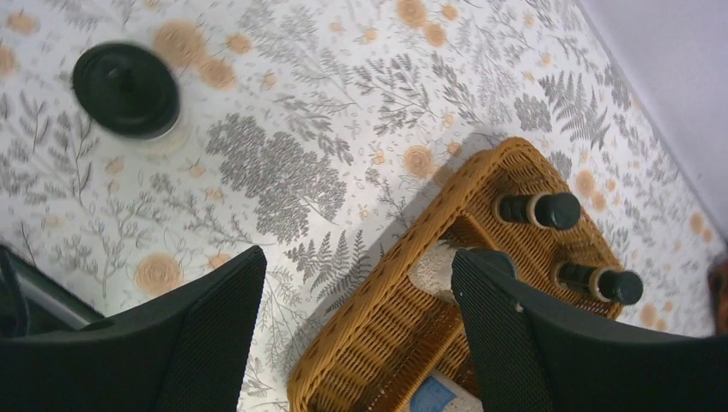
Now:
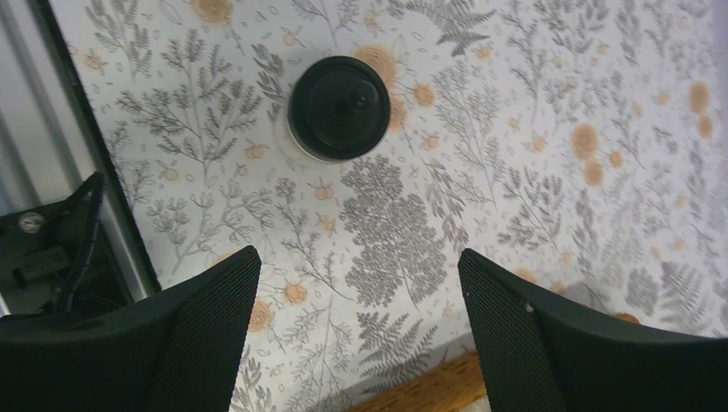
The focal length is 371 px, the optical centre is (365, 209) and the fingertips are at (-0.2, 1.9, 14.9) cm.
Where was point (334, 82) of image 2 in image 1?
[101, 73]
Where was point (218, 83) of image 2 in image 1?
[44, 124]
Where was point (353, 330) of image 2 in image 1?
[288, 267]
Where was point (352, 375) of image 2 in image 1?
[309, 303]
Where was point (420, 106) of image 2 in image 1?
[240, 54]
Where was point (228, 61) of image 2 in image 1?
[41, 100]
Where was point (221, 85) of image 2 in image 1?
[48, 124]
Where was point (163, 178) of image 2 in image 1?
[46, 226]
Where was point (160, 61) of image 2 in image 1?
out of view
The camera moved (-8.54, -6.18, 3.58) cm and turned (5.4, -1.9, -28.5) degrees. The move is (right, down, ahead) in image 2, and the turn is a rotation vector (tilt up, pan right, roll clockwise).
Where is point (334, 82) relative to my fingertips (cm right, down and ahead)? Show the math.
Match in image 1: (101, 73)
Lens distortion: small
With the camera's turn undone = (101, 73) rotated by (-5.4, 1.9, 28.5) degrees = (211, 14)
Disparity in x = 211 - 334 = -123 px
Pixels from centre = 211 - 365 = -154 px
Depth = (focal length · move right - pixels from centre · move ahead) / disparity = (371 · (-8.54) - (-154) · 3.58) / (-123) = (-3168.34 - (-551.32)) / (-123) = -2617.02 / (-123) = 21.3 cm
Right of the camera = (x - centre x) · depth / focal length = (334 - 365) · 21.3 / 371 = -1.8 cm
Down from the camera = (y - centre y) · depth / focal length = (82 - 209) · 21.3 / 371 = -7.3 cm
From the fingertips = (right, down, depth) - fingertips = (-1.8, -7.3, 21.3) - (-0.2, 1.9, 14.9) = (-1.6, -9.2, 6.4) cm
If I closed now, would that point be between the fingertips? no
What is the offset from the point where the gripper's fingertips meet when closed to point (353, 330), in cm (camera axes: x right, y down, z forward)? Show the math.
Match in image 1: (288, 267)
Lens distortion: small
With the camera's turn undone = (288, 267) rotated by (-5.4, 1.9, 28.5) degrees = (272, 260)
Disparity in x = 272 - 353 = -81 px
Pixels from centre = 272 - 365 = -93 px
Depth = (focal length · move right - pixels from centre · move ahead) / disparity = (371 · (-8.54) - (-93) · 3.58) / (-81) = (-3168.34 - (-332.94)) / (-81) = -2835.4 / (-81) = 35.0 cm
Right of the camera = (x - centre x) · depth / focal length = (353 - 365) · 35.0 / 371 = -1.1 cm
Down from the camera = (y - centre y) · depth / focal length = (330 - 209) · 35.0 / 371 = 11.4 cm
From the fingertips = (right, down, depth) - fingertips = (-1.1, 11.4, 35.0) - (-0.2, 1.9, 14.9) = (-0.9, 9.5, 20.1) cm
If I closed now, would that point be between the fingertips? no
